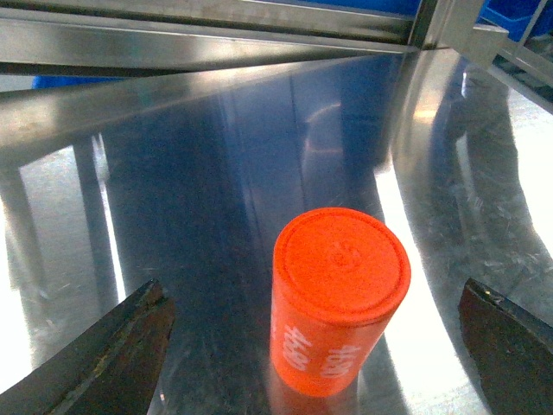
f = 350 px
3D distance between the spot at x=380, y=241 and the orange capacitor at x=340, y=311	3.2cm
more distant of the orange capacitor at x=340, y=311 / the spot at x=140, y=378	The orange capacitor at x=340, y=311
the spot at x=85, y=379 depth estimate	6.5cm
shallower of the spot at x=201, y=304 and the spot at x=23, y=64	The spot at x=201, y=304
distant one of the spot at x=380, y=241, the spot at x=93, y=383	The spot at x=380, y=241
